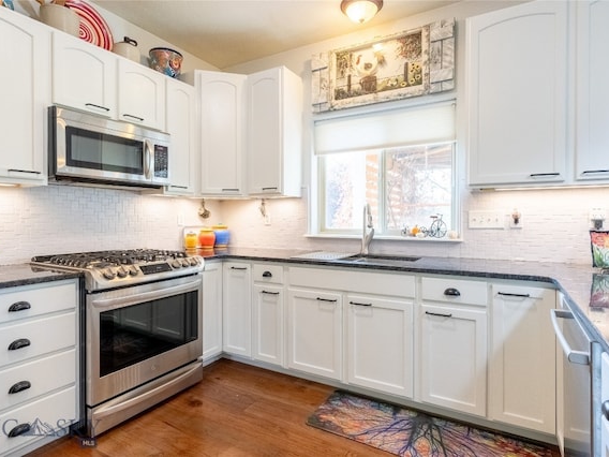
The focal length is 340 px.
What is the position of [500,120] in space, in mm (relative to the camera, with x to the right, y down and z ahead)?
(1188, -653, 2047)

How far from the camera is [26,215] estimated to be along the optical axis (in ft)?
7.37

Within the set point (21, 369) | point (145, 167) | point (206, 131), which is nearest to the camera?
point (21, 369)

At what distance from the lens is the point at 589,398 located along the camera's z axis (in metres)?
1.04

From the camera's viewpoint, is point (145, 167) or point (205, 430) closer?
point (205, 430)

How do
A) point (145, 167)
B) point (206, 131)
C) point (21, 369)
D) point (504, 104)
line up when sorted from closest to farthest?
1. point (21, 369)
2. point (504, 104)
3. point (145, 167)
4. point (206, 131)

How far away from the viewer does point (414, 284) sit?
2067 mm

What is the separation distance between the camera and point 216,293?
2805 millimetres

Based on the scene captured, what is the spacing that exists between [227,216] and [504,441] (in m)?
2.90

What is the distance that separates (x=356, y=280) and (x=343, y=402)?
0.80m

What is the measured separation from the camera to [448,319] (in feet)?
6.47

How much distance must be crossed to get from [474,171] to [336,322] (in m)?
1.34

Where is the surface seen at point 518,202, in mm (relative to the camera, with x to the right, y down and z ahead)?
(1441, -177, 2268)

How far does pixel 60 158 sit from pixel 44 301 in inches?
32.6

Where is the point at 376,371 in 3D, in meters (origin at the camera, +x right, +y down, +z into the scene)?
(0.47, 0.93, 2.21)

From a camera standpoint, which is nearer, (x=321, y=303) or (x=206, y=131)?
(x=321, y=303)

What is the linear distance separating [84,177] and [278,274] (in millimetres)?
1406

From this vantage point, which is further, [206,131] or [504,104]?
[206,131]

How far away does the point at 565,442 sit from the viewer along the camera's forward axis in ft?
4.91

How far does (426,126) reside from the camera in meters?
2.60

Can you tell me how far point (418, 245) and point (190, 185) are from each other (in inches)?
77.1

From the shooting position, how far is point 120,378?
2.03 m

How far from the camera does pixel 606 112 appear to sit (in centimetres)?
179
